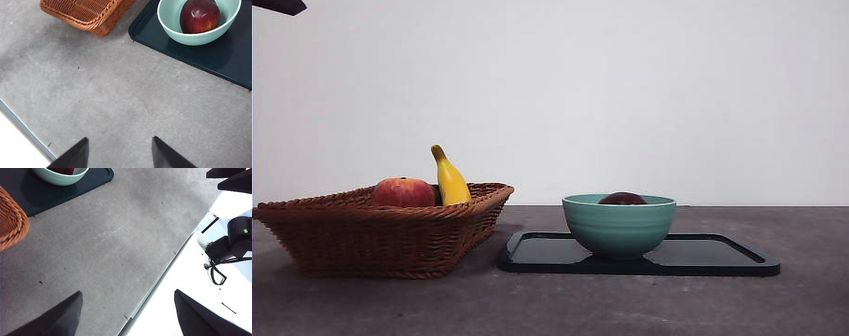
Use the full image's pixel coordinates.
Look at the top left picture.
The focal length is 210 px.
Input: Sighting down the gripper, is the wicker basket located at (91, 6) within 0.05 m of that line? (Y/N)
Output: N
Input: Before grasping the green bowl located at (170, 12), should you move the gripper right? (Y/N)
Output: Y
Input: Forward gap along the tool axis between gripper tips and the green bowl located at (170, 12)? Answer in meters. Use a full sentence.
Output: The green bowl located at (170, 12) lies ahead of the gripper tips, along the gripper axis, by 0.281 m.
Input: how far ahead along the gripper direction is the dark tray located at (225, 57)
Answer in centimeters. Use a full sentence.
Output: The fingertips would draw level with the dark tray located at (225, 57) after a forward move of 21.8 cm.
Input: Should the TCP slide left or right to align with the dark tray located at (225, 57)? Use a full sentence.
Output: Relative to the gripper, the dark tray located at (225, 57) is on the right.
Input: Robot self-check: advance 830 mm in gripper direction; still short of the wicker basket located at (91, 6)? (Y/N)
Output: N
